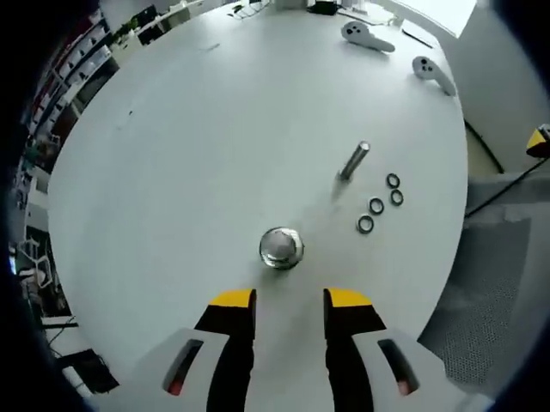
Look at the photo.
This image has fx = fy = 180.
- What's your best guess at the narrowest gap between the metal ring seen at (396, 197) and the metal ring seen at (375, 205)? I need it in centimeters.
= 1.2
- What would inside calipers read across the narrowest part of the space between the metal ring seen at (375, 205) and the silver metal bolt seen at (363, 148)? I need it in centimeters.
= 3.0
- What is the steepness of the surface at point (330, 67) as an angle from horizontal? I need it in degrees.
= 0
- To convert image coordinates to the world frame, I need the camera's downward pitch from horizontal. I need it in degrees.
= 74
